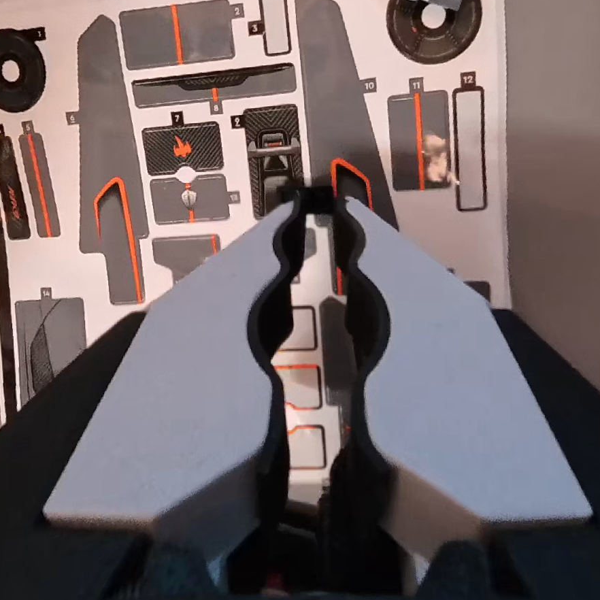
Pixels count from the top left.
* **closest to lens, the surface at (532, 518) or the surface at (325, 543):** the surface at (532, 518)
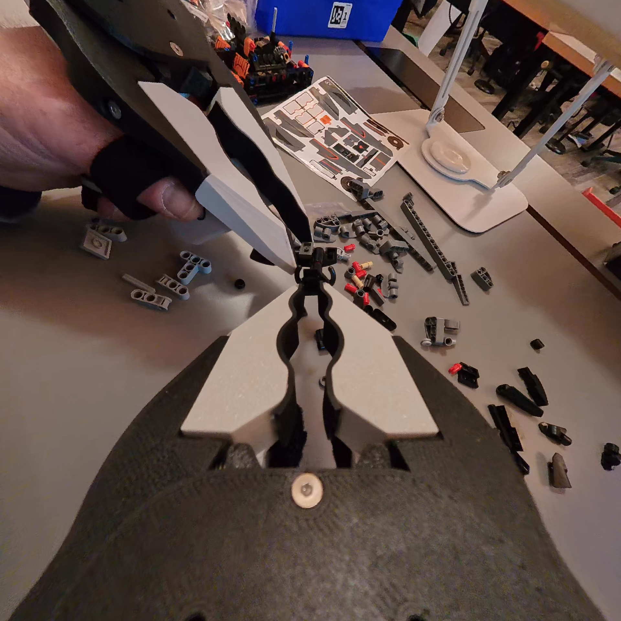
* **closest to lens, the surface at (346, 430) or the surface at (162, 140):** the surface at (346, 430)
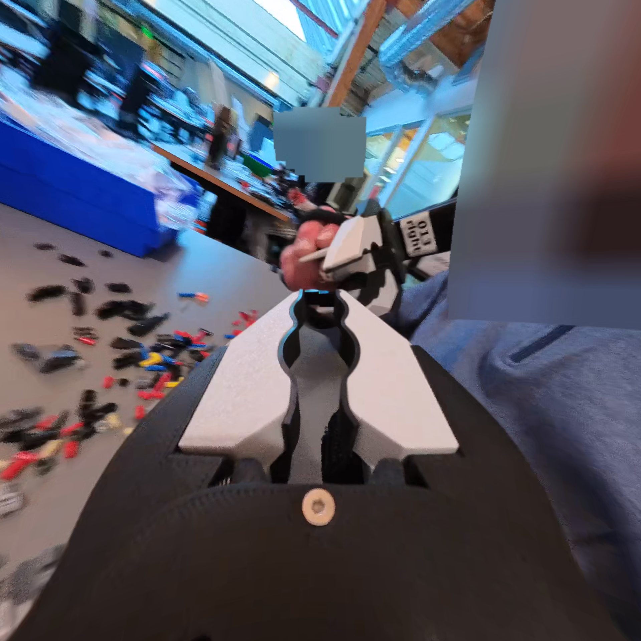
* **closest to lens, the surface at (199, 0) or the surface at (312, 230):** the surface at (312, 230)
